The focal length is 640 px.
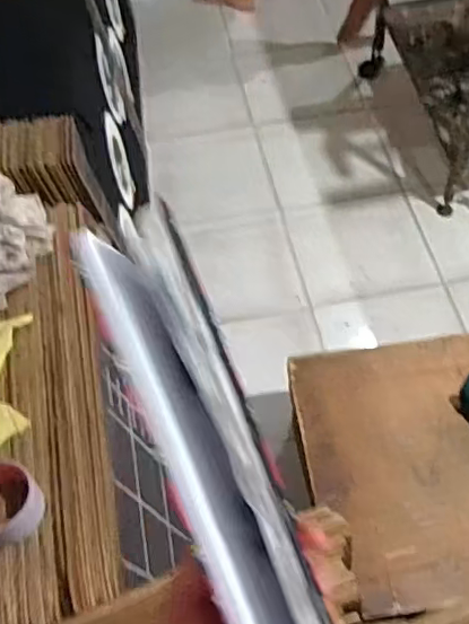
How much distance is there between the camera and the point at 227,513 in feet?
1.041

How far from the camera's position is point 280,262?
6.595ft

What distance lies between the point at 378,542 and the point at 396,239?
1.112 m

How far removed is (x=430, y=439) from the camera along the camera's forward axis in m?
1.323

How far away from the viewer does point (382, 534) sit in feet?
3.896

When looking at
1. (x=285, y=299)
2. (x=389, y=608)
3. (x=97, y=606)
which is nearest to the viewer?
(x=97, y=606)

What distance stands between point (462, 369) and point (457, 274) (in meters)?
0.596

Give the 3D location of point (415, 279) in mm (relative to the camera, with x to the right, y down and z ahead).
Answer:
(548, -88, 1951)

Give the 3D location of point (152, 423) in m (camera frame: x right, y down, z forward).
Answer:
(-0.041, 0.057, 0.319)

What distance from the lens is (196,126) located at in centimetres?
241.9

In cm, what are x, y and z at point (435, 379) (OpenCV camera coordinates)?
(45.5, 15.6, 141.3)

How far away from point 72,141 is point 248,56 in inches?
55.60

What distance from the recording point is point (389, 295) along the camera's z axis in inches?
75.54

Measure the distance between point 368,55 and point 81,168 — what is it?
1.641 meters

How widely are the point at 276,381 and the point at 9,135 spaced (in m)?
0.776

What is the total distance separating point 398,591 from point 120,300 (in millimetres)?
1008

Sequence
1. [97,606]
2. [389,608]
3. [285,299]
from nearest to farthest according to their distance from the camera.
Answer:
[97,606] → [389,608] → [285,299]

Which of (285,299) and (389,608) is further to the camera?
(285,299)

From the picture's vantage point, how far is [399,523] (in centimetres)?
120.3

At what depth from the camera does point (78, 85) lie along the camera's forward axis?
1.693m

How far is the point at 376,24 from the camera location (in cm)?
252.1
